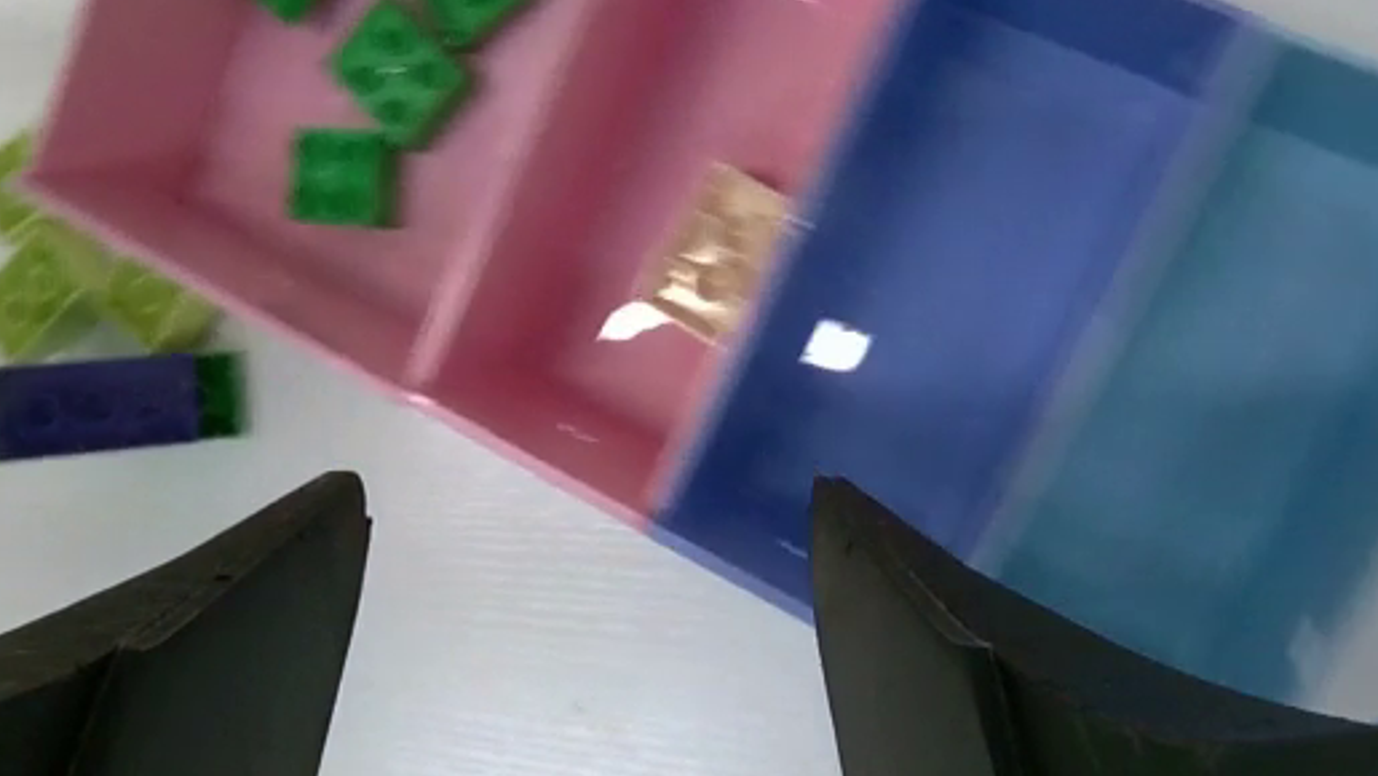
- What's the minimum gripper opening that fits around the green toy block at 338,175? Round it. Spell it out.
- Three centimetres
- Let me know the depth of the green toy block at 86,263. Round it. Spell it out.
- Thirty-eight centimetres
